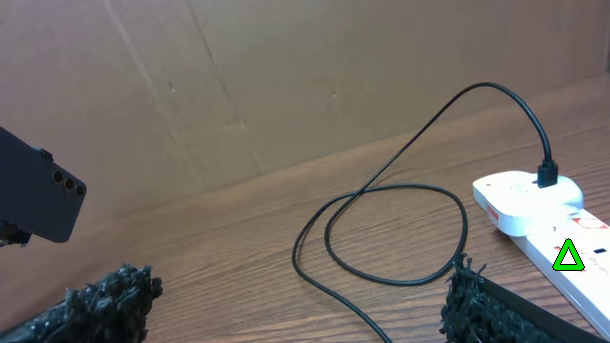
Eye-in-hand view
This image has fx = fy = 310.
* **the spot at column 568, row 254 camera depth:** 24.9 centimetres
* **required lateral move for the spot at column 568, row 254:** Right
